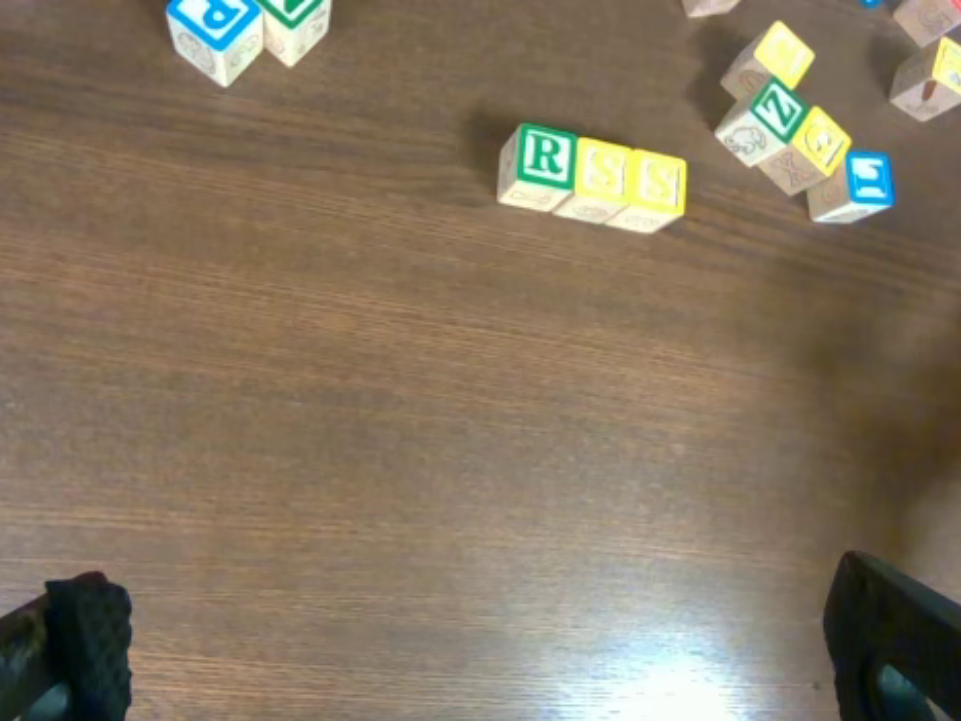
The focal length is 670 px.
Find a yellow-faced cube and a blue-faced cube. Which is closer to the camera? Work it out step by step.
Yellow-faced cube: at (654, 173), depth ≈ 33.7 cm
Blue-faced cube: at (212, 50), depth ≈ 29.0 cm
Compare the depths: 29.0 < 33.7
Closer: blue-faced cube
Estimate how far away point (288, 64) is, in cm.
32.6
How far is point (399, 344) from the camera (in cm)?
32.4
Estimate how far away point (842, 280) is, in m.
0.40
